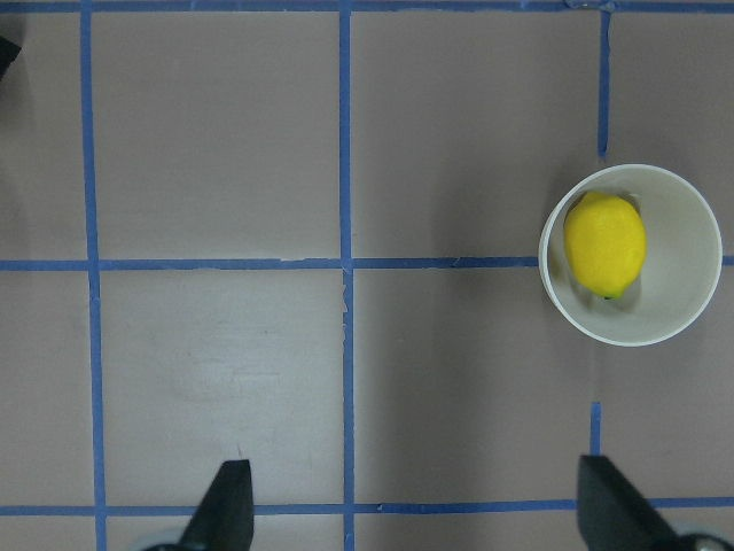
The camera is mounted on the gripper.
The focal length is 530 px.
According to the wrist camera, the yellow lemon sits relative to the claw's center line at 0.064m up.
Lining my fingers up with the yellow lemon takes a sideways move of 0.183m right.
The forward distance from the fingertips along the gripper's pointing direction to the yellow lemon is 0.304m.
